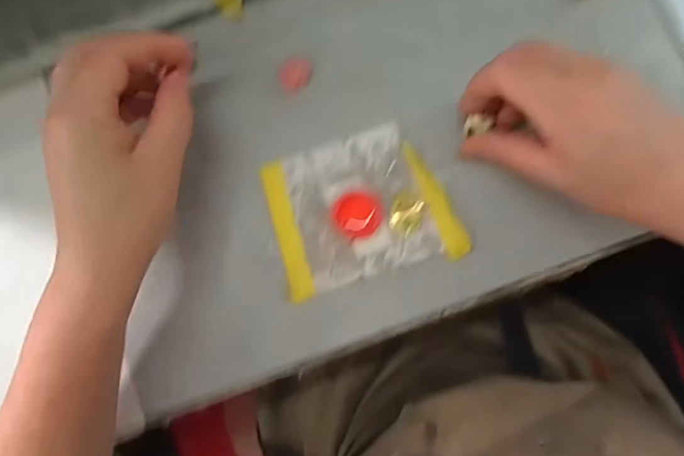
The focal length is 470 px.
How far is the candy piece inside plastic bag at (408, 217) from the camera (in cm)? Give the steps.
Edge pixels: (404, 193), (404, 236)
Actual size ≈ 2.7 cm
Size in the image = 236 − 193 = 43 px
Distance = focal length × actual size / size in the image = 470 × 2.7 / 43 = 29.5 cm
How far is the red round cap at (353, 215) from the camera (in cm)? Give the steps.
Edge pixels: (330, 215), (383, 215)
Actual size ≈ 3.3 cm
Size in the image = 383 − 330 = 53 px
Distance = focal length × actual size / size in the image = 470 × 3.3 / 53 = 29.3 cm
